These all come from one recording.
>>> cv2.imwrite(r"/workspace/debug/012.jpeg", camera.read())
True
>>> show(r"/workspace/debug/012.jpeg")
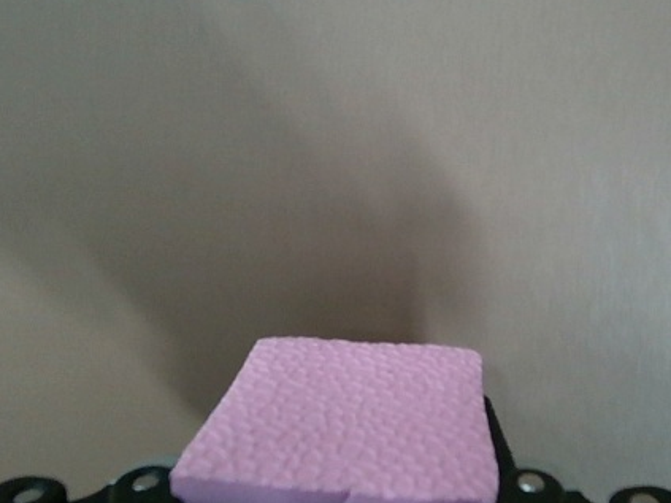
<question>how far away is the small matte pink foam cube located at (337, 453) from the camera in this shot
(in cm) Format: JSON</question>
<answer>{"answer_cm": 11.5}</answer>
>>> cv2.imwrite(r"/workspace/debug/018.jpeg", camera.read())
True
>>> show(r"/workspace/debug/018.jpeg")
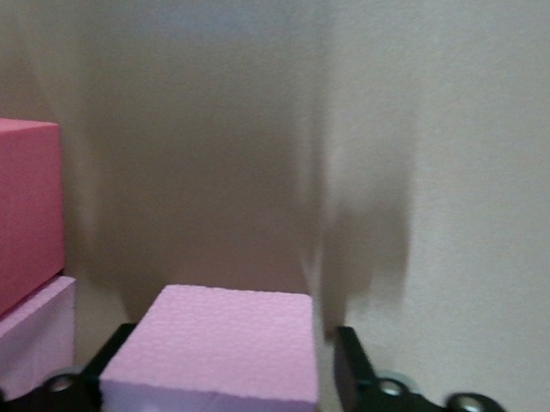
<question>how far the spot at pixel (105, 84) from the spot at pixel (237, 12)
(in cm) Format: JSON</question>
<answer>{"answer_cm": 5.4}</answer>
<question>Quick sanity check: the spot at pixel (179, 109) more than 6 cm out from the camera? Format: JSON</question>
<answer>{"answer": true}</answer>
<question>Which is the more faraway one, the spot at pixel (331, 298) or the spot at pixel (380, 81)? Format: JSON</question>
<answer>{"answer": "spot at pixel (331, 298)"}</answer>
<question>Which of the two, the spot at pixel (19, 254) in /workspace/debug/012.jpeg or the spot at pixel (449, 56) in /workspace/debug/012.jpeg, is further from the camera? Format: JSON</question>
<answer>{"answer": "spot at pixel (19, 254) in /workspace/debug/012.jpeg"}</answer>
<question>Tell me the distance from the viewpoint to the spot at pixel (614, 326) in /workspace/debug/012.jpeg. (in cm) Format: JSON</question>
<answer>{"answer_cm": 17.4}</answer>
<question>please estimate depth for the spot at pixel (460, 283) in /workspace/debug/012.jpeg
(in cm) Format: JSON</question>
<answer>{"answer_cm": 17.8}</answer>
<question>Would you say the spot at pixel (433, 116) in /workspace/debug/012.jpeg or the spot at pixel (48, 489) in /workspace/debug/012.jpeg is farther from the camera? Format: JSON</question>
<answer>{"answer": "spot at pixel (433, 116) in /workspace/debug/012.jpeg"}</answer>
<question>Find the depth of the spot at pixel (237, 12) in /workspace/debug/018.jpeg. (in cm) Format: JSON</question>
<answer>{"answer_cm": 13.2}</answer>
